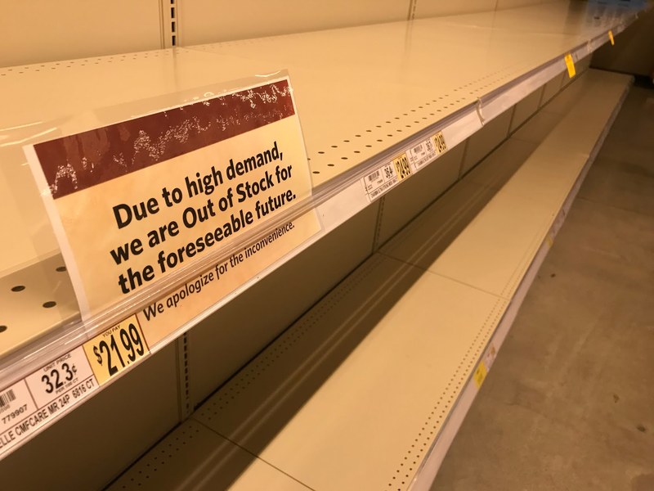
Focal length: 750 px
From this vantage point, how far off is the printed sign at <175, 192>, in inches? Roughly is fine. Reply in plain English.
The printed sign at <175, 192> is at a depth of 17 in.
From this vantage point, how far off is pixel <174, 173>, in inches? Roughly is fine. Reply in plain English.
Pixel <174, 173> is at a depth of 17 in.
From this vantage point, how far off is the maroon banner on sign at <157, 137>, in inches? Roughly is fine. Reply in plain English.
The maroon banner on sign at <157, 137> is at a depth of 17 in.
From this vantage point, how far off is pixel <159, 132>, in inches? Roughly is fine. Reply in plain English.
Pixel <159, 132> is at a depth of 17 in.
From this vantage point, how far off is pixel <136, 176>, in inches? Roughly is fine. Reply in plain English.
Pixel <136, 176> is at a depth of 16 in.
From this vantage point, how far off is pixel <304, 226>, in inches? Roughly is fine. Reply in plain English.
Pixel <304, 226> is at a depth of 22 in.
